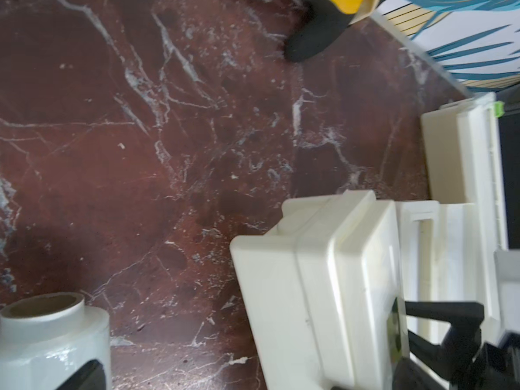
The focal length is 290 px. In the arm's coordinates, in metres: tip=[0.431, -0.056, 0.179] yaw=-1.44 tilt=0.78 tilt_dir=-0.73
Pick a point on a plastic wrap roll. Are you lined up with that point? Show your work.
Plastic wrap roll: at (49, 333)
Going straight down, the gripper lands at: (122, 277)
Gap right in the image: about -0.048 m
Gap up in the image: about -0.012 m
Image right, in the arm's axes = (cos(yaw), sin(yaw)) = (cos(-1.44), sin(-1.44)) = (0.130, -0.991)
Image up, in the arm's axes = (-sin(yaw), cos(yaw)) = (0.991, 0.130)
Move = gap right * image right + gap up * image up = -0.048 * (0.130, -0.991) + (-0.012) * (0.991, 0.130) = (-0.018, 0.046) m
New position = tip + move = (0.431, -0.056) + (-0.018, 0.046) = (0.413, -0.010) m
Distance to move = sqrt((-0.018)^2 + 0.046^2) = 0.049 m
Lined up (within 0.02 m)? 0.049 >= 0.02, so no
